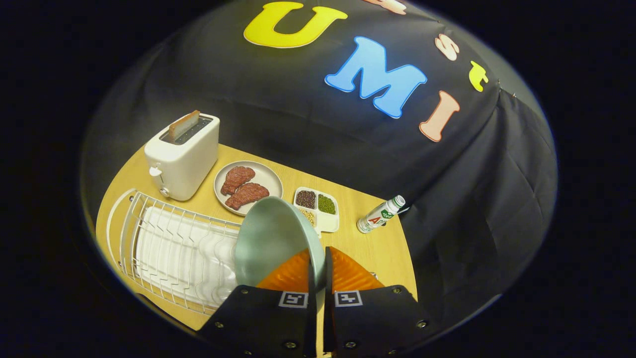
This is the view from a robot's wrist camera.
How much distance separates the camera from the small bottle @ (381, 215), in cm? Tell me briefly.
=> The small bottle @ (381, 215) sits 46.4 cm from the camera.
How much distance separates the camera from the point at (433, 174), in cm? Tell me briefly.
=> The point at (433, 174) sits 78.7 cm from the camera.
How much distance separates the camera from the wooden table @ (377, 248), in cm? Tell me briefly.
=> The wooden table @ (377, 248) sits 50.5 cm from the camera.
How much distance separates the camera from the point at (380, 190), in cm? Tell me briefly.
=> The point at (380, 190) sits 87.1 cm from the camera.
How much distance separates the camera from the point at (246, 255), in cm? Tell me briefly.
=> The point at (246, 255) sits 21.6 cm from the camera.
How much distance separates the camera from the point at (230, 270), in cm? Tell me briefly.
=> The point at (230, 270) sits 25.3 cm from the camera.
